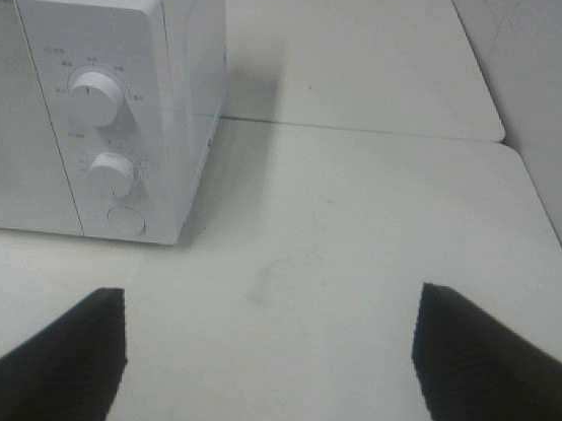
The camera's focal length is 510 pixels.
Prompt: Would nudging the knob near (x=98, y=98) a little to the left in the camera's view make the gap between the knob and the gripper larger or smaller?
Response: Larger

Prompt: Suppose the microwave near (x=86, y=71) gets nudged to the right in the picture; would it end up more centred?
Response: Yes

